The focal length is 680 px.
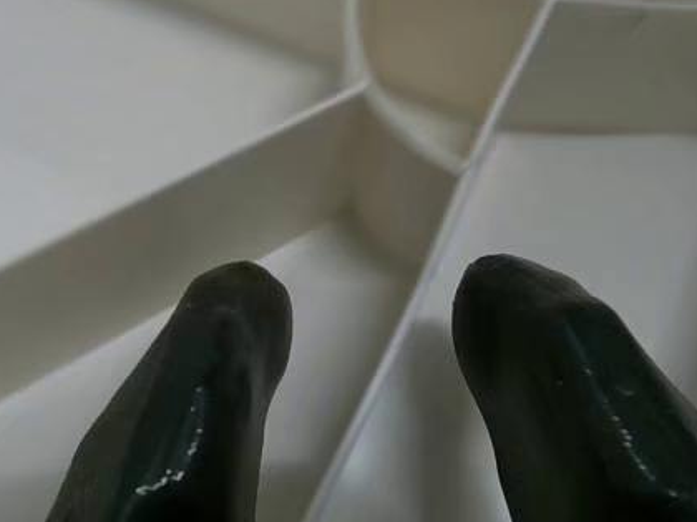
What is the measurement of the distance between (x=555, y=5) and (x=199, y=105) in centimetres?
7.5

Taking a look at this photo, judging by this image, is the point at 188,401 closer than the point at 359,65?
Yes

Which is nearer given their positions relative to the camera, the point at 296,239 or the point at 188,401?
the point at 188,401

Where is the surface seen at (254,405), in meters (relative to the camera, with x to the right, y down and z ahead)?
(-0.010, 0.016, 0.073)

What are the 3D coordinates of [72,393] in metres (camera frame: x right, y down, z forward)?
(-0.047, 0.023, 0.111)

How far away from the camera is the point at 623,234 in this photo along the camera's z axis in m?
0.129

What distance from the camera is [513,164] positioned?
131 millimetres

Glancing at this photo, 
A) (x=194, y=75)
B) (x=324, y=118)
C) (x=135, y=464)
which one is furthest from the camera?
(x=194, y=75)

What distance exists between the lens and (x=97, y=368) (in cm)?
11.3

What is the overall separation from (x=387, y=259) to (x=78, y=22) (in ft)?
0.316

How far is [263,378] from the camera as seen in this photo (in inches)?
3.19

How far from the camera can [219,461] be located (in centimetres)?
6.2

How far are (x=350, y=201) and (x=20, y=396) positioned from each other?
67 millimetres

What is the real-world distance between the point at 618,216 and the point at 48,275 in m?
0.102

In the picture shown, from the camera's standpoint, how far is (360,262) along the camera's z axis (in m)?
0.122

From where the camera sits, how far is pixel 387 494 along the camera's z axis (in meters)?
0.097

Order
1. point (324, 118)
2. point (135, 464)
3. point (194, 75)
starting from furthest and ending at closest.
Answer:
point (194, 75)
point (324, 118)
point (135, 464)

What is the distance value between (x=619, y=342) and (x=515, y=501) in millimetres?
24

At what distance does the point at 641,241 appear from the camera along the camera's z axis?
128 millimetres

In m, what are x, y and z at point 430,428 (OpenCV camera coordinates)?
(0.012, 0.026, 0.103)

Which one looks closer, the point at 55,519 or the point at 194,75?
the point at 55,519

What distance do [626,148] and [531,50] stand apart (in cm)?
3.3

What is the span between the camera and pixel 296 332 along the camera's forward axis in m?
0.118
